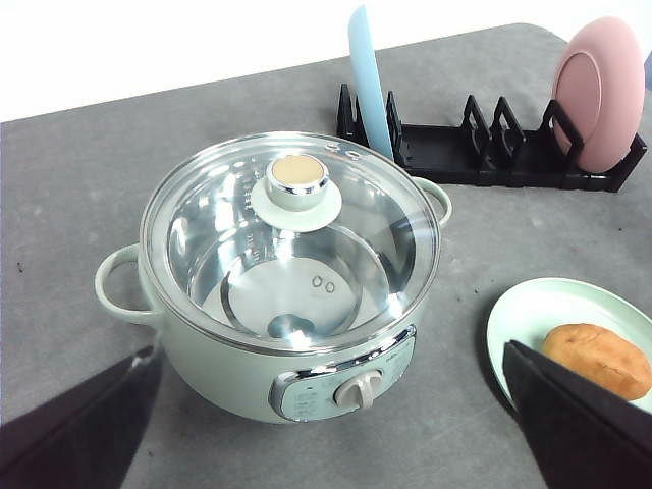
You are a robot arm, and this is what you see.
Relative to the camera, point (158, 400) sits at a depth of 10 cm.
The camera's distance to point (413, 103) is greater than its distance to point (225, 309) by 35 cm.
The distance of point (158, 400) from point (337, 172) is about 37 cm.
Seen from the camera, point (337, 172) lies at a depth of 45 cm.
